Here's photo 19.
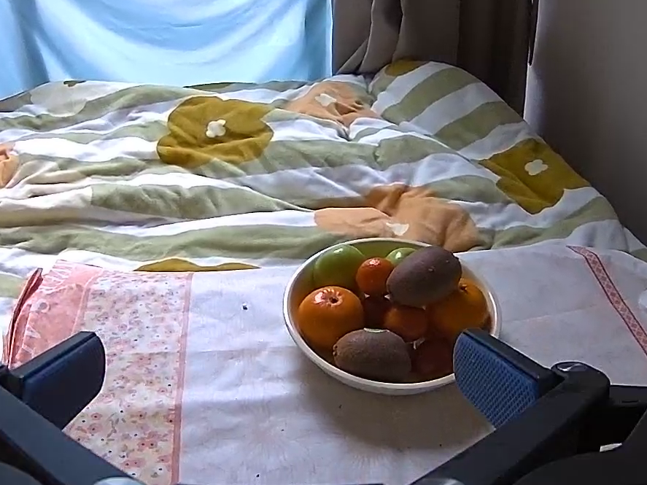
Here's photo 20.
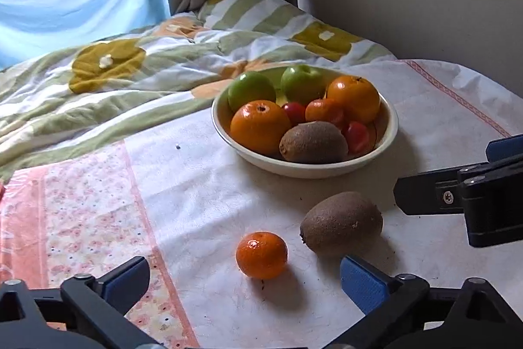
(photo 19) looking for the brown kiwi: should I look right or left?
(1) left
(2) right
(2)
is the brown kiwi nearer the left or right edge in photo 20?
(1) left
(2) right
(2)
